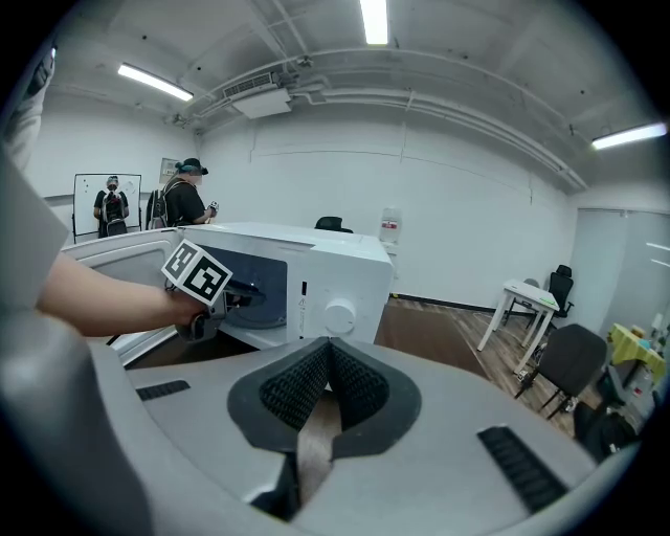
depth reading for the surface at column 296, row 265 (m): 0.22
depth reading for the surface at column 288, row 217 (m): 2.58
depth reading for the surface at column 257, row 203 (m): 2.66
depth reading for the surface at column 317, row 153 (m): 2.24
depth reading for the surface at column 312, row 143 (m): 2.22
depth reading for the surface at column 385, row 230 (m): 2.13
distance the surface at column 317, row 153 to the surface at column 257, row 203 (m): 1.39
